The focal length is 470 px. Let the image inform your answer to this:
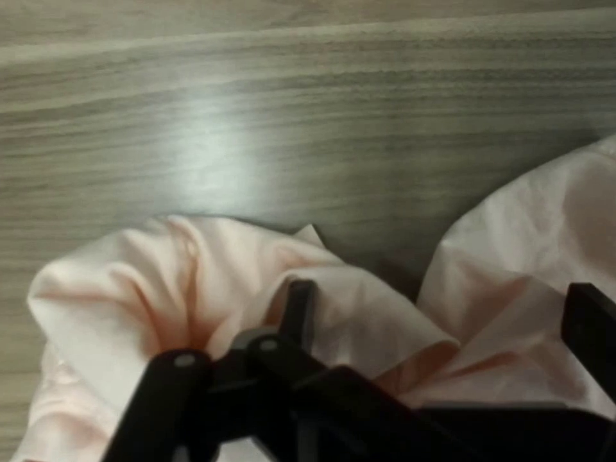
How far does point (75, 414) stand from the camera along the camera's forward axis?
0.521ft

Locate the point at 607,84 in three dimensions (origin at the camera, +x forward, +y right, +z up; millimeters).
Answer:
(184, 124, 61)

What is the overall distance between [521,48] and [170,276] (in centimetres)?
16.4

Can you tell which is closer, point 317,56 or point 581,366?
point 581,366

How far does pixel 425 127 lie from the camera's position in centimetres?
19.0

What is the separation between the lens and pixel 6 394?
0.21 m

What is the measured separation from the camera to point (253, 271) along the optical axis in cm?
17.8

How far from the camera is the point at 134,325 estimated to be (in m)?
0.15

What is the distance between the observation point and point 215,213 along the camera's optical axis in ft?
0.65

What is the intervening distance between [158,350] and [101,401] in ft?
0.08

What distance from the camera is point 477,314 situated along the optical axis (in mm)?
172

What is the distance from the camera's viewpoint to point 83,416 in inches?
6.22

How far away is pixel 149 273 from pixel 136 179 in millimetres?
51

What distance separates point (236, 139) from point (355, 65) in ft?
0.19

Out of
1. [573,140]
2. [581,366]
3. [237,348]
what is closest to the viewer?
[237,348]

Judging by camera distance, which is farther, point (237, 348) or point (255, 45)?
point (255, 45)

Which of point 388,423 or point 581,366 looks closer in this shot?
point 388,423

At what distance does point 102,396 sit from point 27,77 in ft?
0.44

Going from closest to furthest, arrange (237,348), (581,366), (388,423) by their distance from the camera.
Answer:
(388,423), (237,348), (581,366)

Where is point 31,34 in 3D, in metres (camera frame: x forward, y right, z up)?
(0.201, -0.111, 0.079)

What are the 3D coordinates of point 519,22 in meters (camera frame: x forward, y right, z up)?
(0.186, 0.087, 0.086)

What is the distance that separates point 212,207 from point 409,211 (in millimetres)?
81

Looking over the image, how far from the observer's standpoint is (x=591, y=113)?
18.5cm
